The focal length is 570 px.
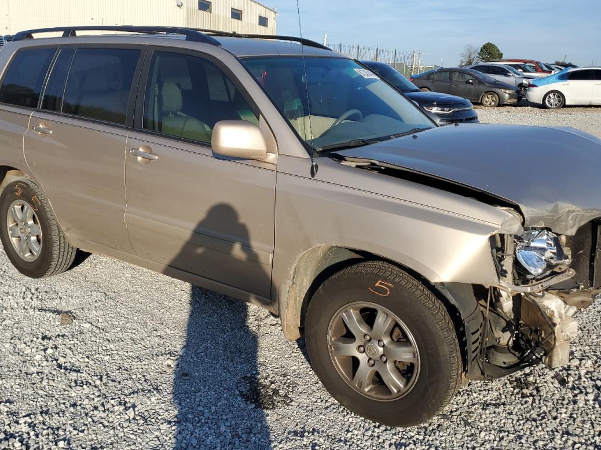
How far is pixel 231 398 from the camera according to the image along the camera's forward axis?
3269 millimetres

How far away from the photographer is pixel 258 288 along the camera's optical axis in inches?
135

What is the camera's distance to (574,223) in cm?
278

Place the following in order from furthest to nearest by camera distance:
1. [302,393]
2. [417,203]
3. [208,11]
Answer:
1. [208,11]
2. [302,393]
3. [417,203]

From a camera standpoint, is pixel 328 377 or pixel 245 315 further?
pixel 245 315

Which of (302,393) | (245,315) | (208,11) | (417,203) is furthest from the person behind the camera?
(208,11)

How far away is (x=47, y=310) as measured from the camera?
167 inches

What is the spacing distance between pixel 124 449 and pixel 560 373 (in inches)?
101

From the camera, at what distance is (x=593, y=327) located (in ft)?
13.4

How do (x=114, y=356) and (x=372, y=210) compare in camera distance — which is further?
(x=114, y=356)

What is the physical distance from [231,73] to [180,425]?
2051 millimetres

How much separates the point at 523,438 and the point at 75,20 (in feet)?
153

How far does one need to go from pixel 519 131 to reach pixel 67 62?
131 inches

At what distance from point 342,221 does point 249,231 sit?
0.65 m

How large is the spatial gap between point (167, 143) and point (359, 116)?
1.27 metres

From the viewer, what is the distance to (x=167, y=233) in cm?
372

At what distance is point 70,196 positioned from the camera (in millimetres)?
4204

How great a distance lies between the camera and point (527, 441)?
2.97 metres

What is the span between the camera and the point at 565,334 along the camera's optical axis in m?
2.85

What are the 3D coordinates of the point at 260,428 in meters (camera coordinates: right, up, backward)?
(-0.21, -1.08, -3.03)

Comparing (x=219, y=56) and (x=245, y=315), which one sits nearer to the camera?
(x=219, y=56)

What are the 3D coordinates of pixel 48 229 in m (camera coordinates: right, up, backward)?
(-2.01, -0.03, -4.48)

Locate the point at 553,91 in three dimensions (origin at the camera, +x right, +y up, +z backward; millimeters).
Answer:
(8910, 4725, -20238)
